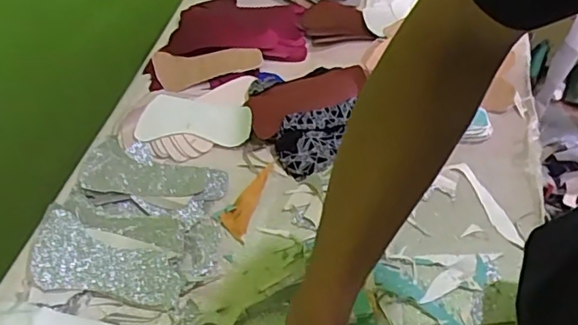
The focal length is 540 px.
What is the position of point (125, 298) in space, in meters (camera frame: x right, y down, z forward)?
(-0.178, 0.148, 0.592)

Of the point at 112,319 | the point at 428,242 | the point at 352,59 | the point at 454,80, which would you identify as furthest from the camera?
the point at 352,59

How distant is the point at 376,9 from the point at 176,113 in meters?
0.41

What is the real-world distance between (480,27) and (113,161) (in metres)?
0.50

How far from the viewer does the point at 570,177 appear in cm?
166.9

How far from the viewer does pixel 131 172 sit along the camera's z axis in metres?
0.70

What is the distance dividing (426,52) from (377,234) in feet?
0.46

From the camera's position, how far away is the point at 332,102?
0.77 meters

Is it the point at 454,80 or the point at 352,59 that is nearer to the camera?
the point at 454,80

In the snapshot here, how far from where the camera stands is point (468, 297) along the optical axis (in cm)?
60.1

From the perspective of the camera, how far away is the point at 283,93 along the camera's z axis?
2.517 ft

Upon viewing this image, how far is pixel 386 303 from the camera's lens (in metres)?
0.59

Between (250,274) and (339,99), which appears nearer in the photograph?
(250,274)

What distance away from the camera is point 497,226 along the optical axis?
66.6 cm

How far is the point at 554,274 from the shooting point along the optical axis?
464mm

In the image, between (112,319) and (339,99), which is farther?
(339,99)

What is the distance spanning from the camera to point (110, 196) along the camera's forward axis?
668 millimetres

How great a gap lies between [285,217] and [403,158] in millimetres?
296

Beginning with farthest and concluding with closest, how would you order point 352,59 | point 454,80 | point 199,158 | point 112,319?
point 352,59, point 199,158, point 112,319, point 454,80

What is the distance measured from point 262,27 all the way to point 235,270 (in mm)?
435

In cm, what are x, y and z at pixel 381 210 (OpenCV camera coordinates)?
(7.0, 3.6, 40.8)

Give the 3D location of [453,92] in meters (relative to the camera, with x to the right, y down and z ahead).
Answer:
(0.118, -0.050, 0.389)

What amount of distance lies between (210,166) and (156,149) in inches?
3.01
